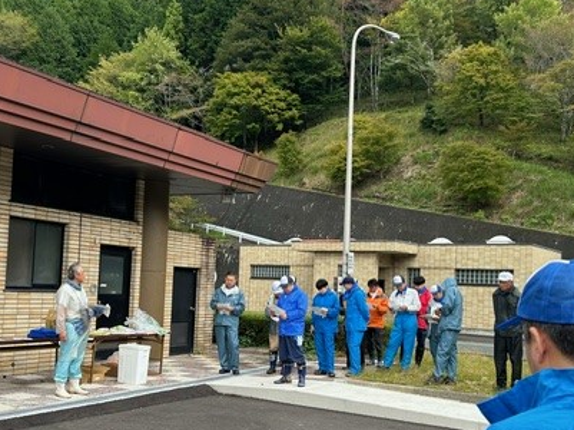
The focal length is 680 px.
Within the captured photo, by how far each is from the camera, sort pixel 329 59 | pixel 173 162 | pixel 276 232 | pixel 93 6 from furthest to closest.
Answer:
pixel 93 6
pixel 329 59
pixel 276 232
pixel 173 162

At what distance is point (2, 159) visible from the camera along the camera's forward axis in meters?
11.3

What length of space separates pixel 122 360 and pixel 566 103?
120 ft

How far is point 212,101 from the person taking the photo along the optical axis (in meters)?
51.4

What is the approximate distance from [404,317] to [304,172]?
33054 millimetres

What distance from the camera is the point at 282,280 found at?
1216cm

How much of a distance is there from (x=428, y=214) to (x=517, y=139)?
1176 centimetres

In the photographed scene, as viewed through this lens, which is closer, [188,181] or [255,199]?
[188,181]

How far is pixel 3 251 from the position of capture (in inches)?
441

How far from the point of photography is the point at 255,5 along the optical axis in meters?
56.1

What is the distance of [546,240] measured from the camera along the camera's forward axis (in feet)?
102

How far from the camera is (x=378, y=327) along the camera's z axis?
14207 mm

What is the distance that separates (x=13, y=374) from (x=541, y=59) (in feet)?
128

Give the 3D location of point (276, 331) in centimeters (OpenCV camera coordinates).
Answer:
(-18, 212, 1225)

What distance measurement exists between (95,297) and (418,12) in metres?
45.8

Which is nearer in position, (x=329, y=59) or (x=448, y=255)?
(x=448, y=255)

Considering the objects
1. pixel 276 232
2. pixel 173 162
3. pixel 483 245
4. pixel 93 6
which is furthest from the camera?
pixel 93 6

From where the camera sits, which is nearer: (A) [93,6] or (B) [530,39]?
(B) [530,39]

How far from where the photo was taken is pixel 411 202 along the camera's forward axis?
128ft

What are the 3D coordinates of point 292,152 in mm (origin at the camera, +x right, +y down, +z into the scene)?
(386, -4180, 46327)

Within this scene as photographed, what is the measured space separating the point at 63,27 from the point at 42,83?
192 ft

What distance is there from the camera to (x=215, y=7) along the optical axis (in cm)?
6295

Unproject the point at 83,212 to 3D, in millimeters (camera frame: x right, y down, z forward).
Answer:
(-3852, -35, 12943)
